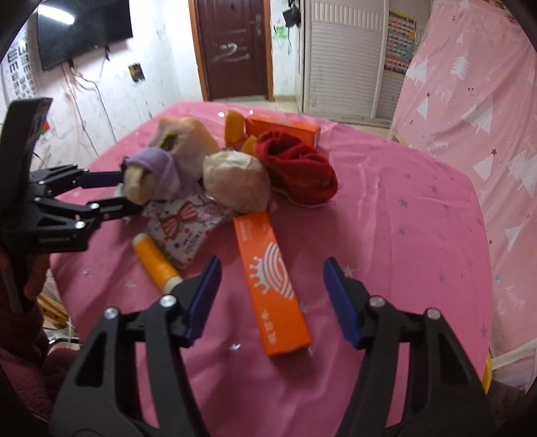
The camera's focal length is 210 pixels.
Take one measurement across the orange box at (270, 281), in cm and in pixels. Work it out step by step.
True size ~ 2.3 cm
Opposite edges: (248, 289), (288, 276)
Size in pixels = sqrt((288 - 248)**2 + (289 - 276)**2) = 42 px
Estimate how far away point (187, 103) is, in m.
0.377
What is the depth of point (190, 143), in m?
0.143
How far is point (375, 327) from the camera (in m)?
0.064
